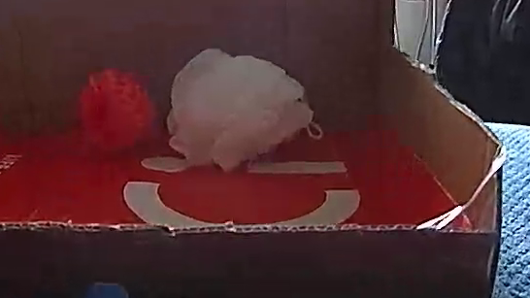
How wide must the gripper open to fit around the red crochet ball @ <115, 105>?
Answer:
~4.7 cm
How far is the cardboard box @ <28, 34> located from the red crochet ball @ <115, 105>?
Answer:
~12.8 cm
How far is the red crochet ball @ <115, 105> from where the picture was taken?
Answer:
~36.9 cm
